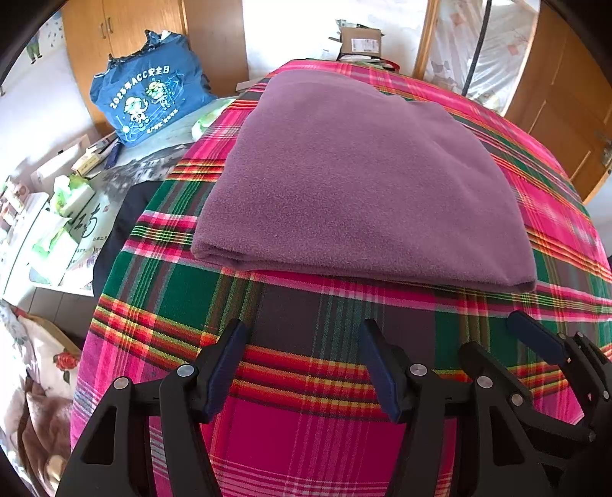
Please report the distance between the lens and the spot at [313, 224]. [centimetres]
11.1 centimetres

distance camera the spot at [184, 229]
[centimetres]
15.5 centimetres

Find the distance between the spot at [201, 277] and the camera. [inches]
5.4 inches

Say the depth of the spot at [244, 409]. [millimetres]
103 millimetres

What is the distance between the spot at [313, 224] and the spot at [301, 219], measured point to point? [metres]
0.006 metres

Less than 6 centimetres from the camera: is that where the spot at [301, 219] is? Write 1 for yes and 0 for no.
0

